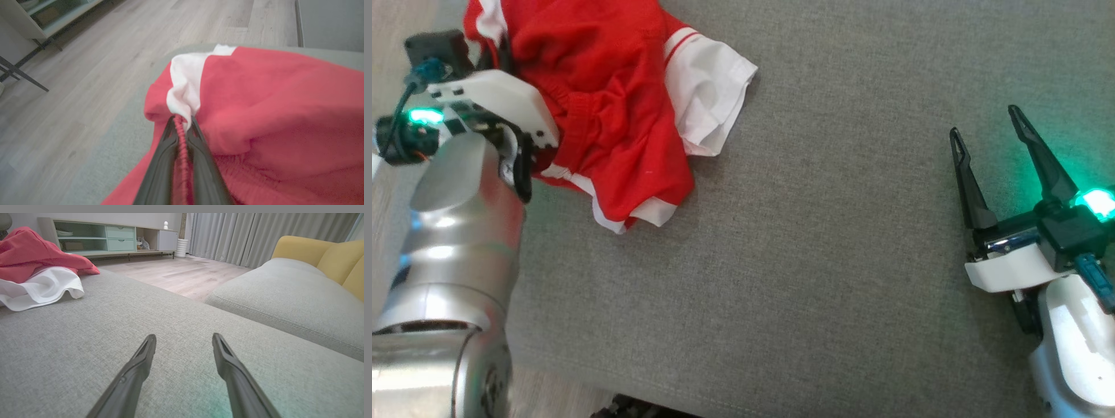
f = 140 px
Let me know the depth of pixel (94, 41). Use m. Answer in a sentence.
Measured from the camera, pixel (94, 41) is 1.185 meters away.
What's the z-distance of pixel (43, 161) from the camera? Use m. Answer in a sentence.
Measured from the camera, pixel (43, 161) is 0.598 meters away.
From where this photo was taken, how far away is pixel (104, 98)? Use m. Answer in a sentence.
The distance between the lens and pixel (104, 98) is 0.756 meters.
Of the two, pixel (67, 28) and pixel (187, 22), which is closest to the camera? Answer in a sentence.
Between pixel (67, 28) and pixel (187, 22), the one closer to the camera is pixel (187, 22).
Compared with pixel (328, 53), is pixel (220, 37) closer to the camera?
No.
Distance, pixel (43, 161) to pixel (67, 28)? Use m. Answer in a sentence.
distance from pixel (43, 161) to pixel (67, 28) is roughly 1.617 meters
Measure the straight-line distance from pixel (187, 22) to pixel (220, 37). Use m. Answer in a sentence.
Pixel (187, 22) and pixel (220, 37) sit about 0.354 meters from each other.
